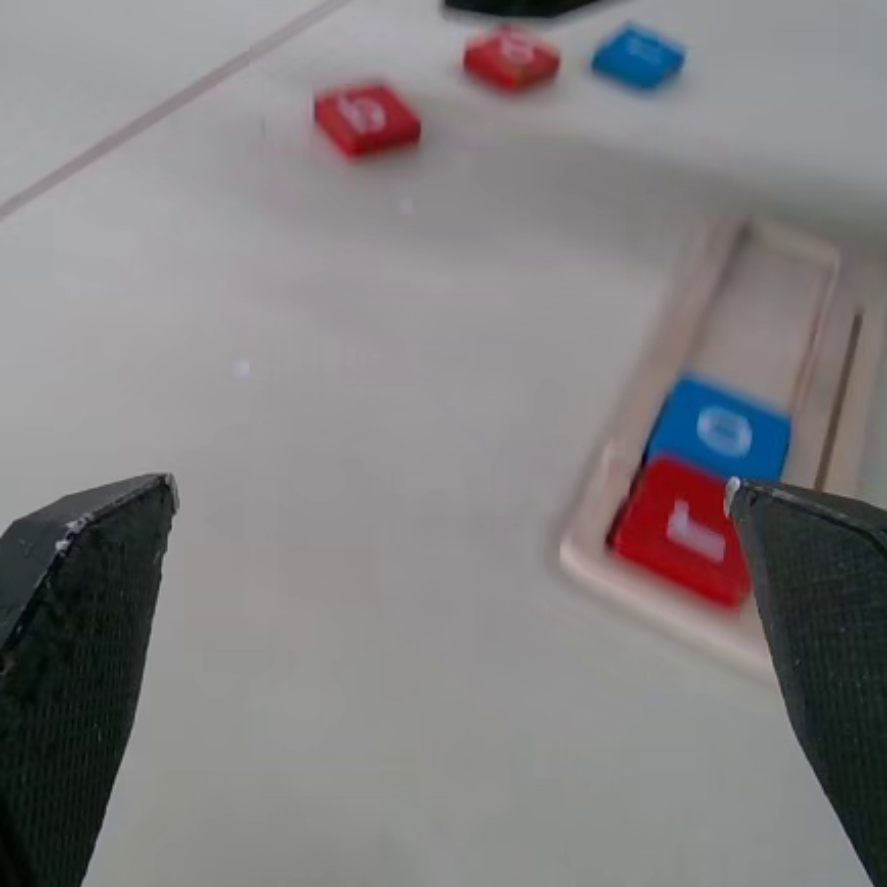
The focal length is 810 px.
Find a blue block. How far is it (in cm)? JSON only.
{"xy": [638, 56], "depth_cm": 34.0}
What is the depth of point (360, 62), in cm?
32.7
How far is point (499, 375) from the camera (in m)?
0.223
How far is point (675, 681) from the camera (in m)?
0.171
